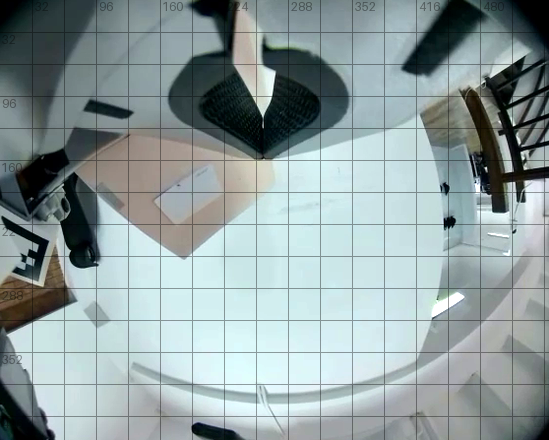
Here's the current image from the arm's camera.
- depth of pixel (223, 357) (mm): 584
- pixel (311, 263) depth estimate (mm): 541
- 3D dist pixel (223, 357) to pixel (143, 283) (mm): 603
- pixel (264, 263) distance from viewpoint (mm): 551
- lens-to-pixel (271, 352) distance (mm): 566
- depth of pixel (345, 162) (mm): 527
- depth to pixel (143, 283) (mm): 596
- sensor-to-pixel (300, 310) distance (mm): 550
